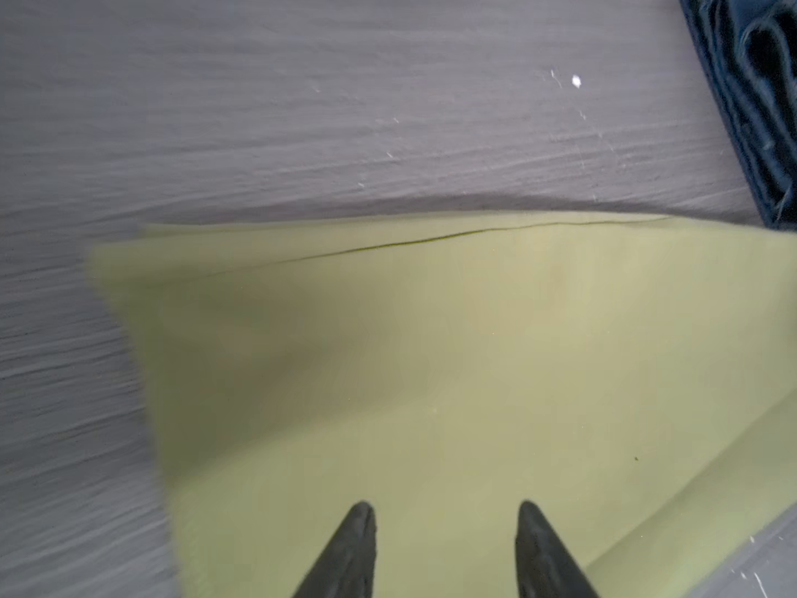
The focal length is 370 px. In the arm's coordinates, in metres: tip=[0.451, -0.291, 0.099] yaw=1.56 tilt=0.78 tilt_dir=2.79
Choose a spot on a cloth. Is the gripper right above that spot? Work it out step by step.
Cloth: at (447, 365)
Where the gripper would land: (380, 482)
Offset right in the picture ~ 0.032 m
Offset up in the picture ~ 0.051 m
Picture right, in the arm's axes = (cos(yaw), sin(yaw)) = (cos(1.56), sin(1.56)) = (0.011, 1.000)
Picture up, in the arm's axes = (-sin(yaw), cos(yaw)) = (-1.000, 0.011)
Move = offset right * picture right + offset up * picture up = 0.032 * (0.011, 1.000) + 0.051 * (-1.000, 0.011) = (-0.051, 0.033) m
New position = tip + move = (0.451, -0.291) + (-0.051, 0.033) = (0.400, -0.258) m
Length of the move = sqrt((-0.051)**2 + 0.033**2) = 0.061 m
Lined up (within 0.02 m)? 0.061 >= 0.02, so no
